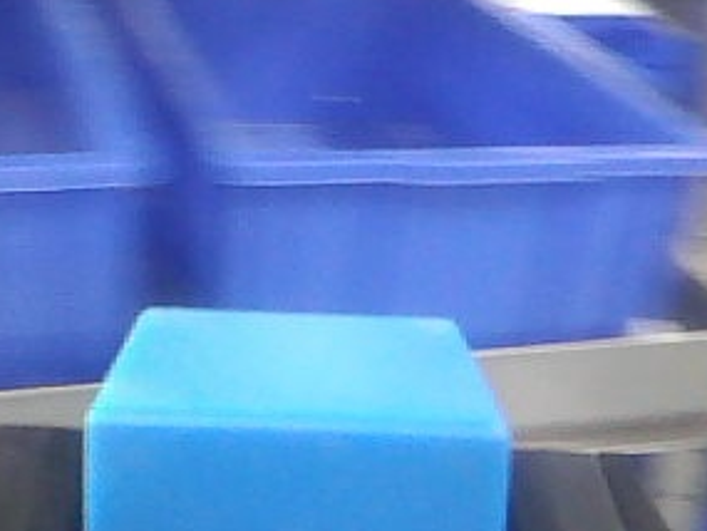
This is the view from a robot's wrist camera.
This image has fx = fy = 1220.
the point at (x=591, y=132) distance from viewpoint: 91 cm.
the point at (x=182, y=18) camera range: 112 cm.
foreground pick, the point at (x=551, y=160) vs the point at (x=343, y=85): The point at (x=551, y=160).
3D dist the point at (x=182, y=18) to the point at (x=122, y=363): 104 cm.
